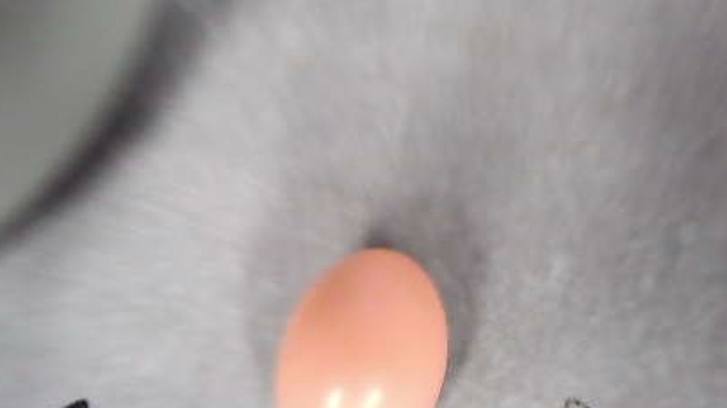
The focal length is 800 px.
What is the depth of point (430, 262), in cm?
23.1
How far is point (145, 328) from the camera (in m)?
0.244
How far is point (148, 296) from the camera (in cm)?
24.4
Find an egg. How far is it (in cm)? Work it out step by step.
Position in the image: (360, 362)
Opposite edges: (277, 363), (446, 363)
Size in the image = 446 - 277 = 169 px
Real size ~ 4.3 cm
Depth = focal length * real size / size in the image = 800 * 4.3 / 169 = 20.4 cm
